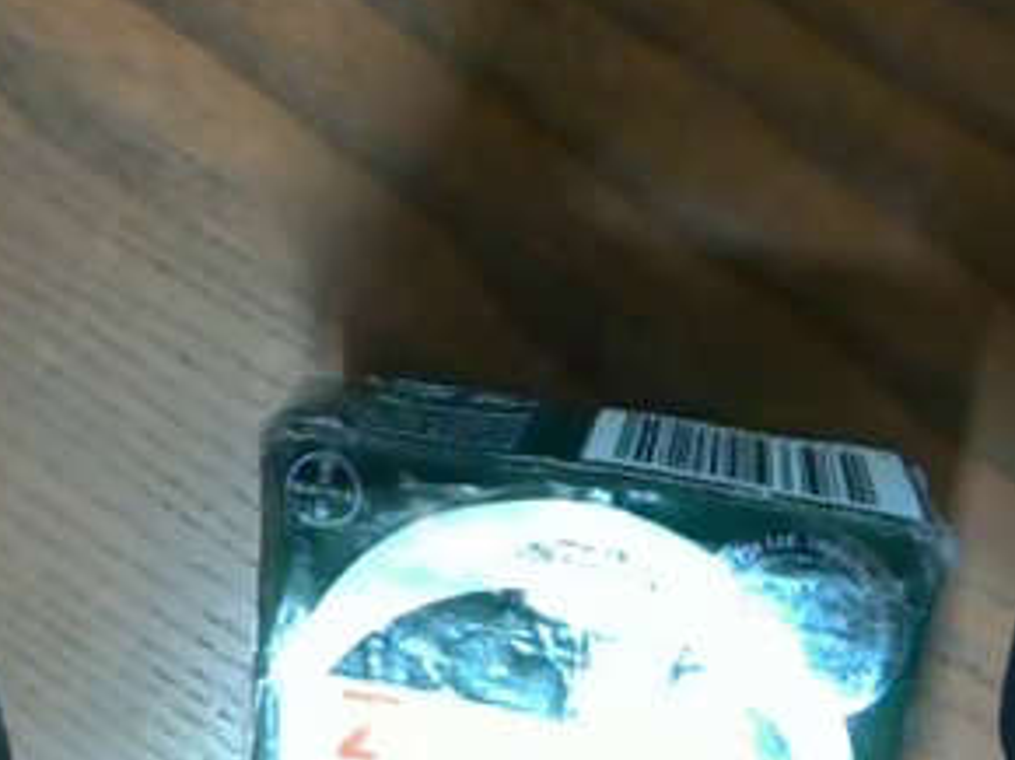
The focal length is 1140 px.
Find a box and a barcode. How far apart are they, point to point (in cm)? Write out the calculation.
Box: at (586, 698), depth ≈ 10.5 cm
Barcode: at (712, 443), depth ≈ 11.2 cm
Difference in the image plane ≈ 2.6 cm
Depth difference = 11.2 - 10.5 = 0.7 cm
Total distance = sqrt(difference in the image plane^2 + depth difference^2) = sqrt(2.6^2 + 0.7^2) = 2.7 cm
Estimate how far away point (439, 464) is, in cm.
10.5
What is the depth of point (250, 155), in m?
0.130
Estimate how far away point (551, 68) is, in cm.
12.0
